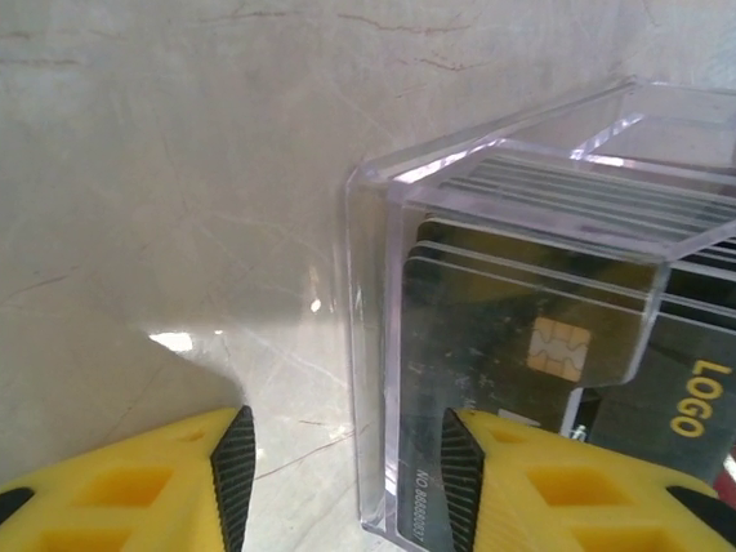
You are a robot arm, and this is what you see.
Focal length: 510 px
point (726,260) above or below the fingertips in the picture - above
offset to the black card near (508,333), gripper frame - 26 mm to the right, 23 mm up and 0 mm forward
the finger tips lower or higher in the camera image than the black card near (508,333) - lower
